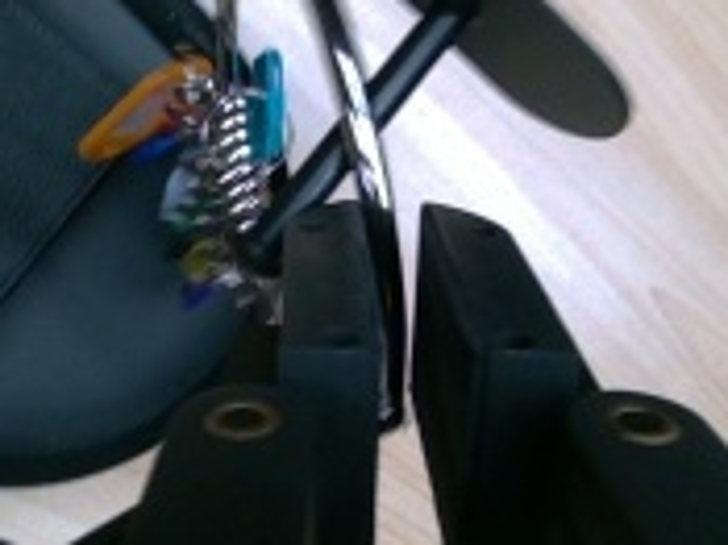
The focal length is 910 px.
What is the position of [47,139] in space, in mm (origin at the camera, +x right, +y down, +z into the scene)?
(-96, -40, 267)

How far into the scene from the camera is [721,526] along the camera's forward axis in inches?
2.45

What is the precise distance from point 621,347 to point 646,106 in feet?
0.285

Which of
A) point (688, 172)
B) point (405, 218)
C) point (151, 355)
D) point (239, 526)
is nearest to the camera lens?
point (239, 526)

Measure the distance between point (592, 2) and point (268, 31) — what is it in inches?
4.58

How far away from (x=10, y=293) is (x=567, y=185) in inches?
7.46

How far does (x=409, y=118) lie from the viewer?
11.88 inches

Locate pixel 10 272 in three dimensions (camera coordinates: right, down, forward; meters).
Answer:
(-0.107, 0.000, 0.267)

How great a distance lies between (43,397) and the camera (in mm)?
273

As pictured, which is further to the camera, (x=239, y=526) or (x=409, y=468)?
(x=409, y=468)

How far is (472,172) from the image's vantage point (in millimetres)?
309

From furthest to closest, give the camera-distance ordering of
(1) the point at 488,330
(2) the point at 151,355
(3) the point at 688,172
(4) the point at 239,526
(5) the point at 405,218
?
(3) the point at 688,172 → (5) the point at 405,218 → (2) the point at 151,355 → (1) the point at 488,330 → (4) the point at 239,526

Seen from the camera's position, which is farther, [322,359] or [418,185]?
[418,185]

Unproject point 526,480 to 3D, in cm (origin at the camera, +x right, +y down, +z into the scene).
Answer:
(1.5, 1.9, 8.3)

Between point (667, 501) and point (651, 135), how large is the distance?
28.4cm

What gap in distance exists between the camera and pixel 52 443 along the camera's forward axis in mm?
275

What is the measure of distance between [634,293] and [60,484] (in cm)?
20.8

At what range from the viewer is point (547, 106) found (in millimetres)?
122

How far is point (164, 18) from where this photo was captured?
0.271 m

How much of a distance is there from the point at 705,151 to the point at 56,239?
0.230 metres

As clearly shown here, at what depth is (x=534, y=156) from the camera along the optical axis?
1.037 ft

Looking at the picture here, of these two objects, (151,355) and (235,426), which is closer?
(235,426)

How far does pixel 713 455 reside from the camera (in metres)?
0.070
